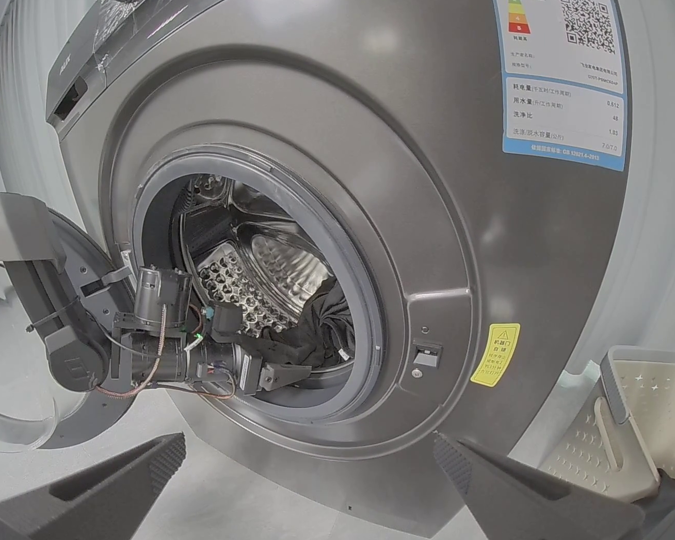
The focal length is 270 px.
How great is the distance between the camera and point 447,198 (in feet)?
0.462

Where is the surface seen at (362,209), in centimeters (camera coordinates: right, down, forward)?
(1.6, -3.8, 17.0)

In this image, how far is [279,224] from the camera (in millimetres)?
547

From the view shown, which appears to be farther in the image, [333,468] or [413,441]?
[333,468]

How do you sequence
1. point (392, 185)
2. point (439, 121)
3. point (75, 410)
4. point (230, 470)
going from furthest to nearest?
point (230, 470), point (75, 410), point (392, 185), point (439, 121)

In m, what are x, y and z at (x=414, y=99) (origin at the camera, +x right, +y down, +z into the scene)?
(0.040, -0.086, 0.123)

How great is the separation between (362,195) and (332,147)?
0.034 meters

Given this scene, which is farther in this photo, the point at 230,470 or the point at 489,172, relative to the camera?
the point at 230,470

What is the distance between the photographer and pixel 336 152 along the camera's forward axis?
0.517 ft

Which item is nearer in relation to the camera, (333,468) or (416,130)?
(416,130)

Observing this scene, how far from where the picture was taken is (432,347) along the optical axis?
186 mm

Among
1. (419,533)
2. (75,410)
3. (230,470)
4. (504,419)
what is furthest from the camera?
(230,470)

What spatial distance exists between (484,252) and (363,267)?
0.247 feet

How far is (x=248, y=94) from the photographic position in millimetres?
157

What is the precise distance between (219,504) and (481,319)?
634mm

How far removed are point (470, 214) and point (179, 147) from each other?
0.226 meters

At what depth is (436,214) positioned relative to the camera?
14.9 cm

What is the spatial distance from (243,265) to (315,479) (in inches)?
18.80

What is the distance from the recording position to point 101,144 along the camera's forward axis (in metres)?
0.220

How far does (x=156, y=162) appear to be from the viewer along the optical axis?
0.692 ft

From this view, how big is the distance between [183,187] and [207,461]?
0.624 metres

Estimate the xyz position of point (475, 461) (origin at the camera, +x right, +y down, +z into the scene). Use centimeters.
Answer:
(4.6, 5.9, 6.9)

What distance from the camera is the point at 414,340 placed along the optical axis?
192mm
